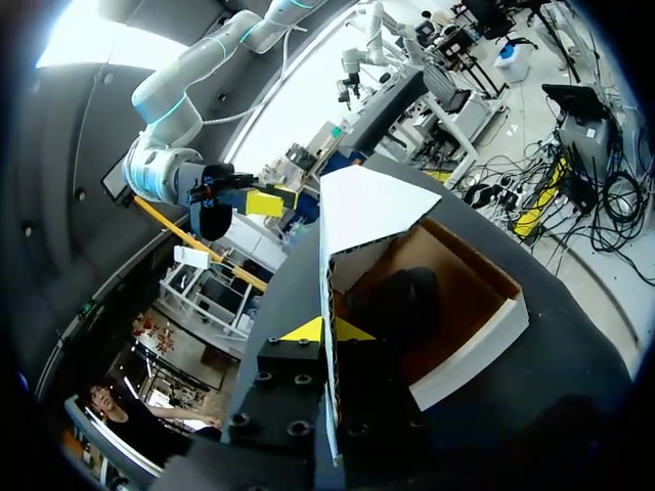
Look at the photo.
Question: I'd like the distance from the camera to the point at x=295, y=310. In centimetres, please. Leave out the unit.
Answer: 41

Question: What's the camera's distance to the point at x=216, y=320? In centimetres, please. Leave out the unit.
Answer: 262

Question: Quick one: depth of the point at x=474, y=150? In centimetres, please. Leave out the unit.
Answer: 121

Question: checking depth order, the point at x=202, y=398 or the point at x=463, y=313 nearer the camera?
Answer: point at x=463, y=313

